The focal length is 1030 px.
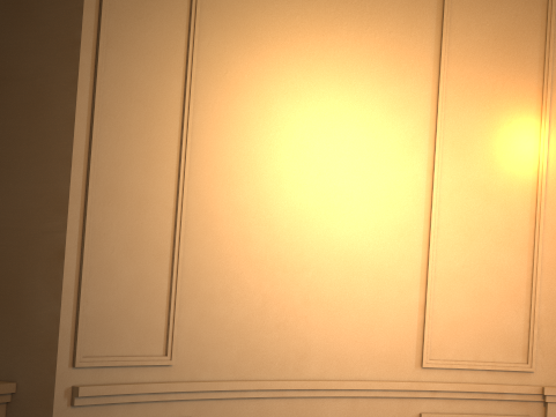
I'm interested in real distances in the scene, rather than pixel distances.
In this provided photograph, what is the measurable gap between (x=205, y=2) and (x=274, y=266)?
4.58 ft

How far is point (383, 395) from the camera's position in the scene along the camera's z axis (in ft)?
18.8

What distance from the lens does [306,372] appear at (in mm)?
5591

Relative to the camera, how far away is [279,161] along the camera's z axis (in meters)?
5.55

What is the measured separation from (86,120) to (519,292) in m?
2.71

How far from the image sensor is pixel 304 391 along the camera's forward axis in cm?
555

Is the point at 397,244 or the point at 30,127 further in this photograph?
the point at 397,244

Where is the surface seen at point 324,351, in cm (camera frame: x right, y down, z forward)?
(25, 79, 564)

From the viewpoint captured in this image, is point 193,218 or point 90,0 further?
point 193,218

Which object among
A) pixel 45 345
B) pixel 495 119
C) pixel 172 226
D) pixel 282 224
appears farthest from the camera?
pixel 495 119

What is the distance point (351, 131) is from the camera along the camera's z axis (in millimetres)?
5770

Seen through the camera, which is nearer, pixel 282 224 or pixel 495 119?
pixel 282 224

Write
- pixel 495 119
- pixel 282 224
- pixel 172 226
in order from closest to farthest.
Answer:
1. pixel 172 226
2. pixel 282 224
3. pixel 495 119

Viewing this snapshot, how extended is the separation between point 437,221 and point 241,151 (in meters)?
1.26

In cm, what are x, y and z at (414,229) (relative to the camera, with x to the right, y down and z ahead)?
(78, 12, 588)

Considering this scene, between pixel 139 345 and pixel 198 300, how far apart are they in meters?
0.40

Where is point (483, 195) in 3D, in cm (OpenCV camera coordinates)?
(121, -8, 598)

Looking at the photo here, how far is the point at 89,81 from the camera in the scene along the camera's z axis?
4.83 meters

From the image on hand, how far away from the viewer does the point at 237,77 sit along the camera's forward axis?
543 cm

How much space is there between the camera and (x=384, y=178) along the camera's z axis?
230 inches

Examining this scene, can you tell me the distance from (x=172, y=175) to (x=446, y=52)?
185cm

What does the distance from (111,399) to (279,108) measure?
1757 mm

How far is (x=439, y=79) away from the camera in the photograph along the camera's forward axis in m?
5.95
